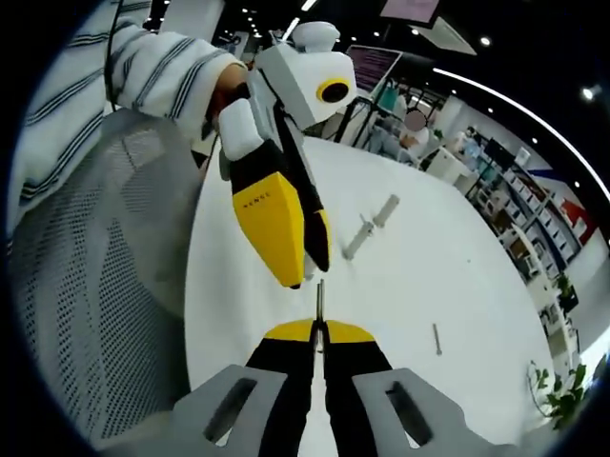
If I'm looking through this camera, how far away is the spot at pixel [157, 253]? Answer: around 16.6 cm
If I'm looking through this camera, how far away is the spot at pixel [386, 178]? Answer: around 54.6 cm
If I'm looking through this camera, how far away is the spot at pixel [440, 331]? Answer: around 23.4 cm
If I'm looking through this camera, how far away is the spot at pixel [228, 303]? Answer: around 17.9 cm
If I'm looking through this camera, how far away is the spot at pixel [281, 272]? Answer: around 9.5 cm
